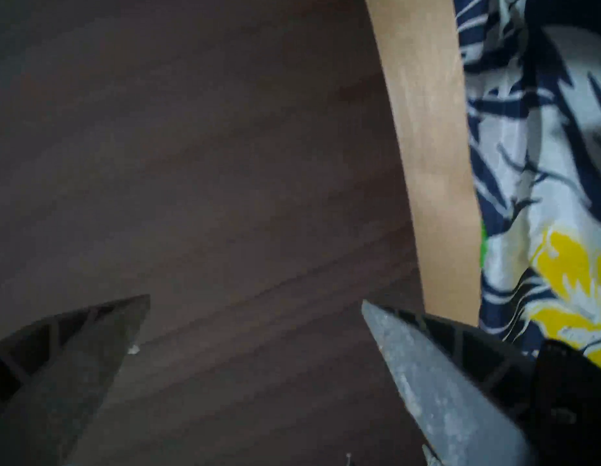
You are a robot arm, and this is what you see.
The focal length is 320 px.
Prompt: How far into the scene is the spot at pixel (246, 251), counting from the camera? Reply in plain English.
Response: From the lens, the spot at pixel (246, 251) is about 86.7 centimetres away.

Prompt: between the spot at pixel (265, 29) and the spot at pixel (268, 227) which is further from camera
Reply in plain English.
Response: Of the spot at pixel (265, 29) and the spot at pixel (268, 227), the one farther from the camera is the spot at pixel (268, 227).

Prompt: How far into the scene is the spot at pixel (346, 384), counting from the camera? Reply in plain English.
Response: The picture puts the spot at pixel (346, 384) at a depth of 116.1 centimetres.

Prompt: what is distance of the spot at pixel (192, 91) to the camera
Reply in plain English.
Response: As far as I can tell, the spot at pixel (192, 91) is 68.6 centimetres from the camera.

